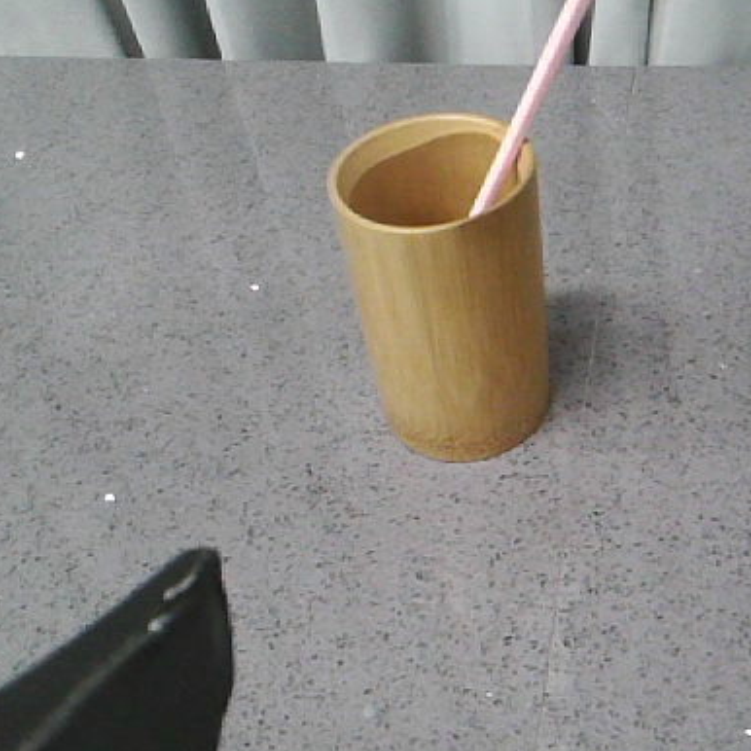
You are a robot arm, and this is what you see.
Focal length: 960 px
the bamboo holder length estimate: 14.6 cm.
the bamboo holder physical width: 7.5 cm.
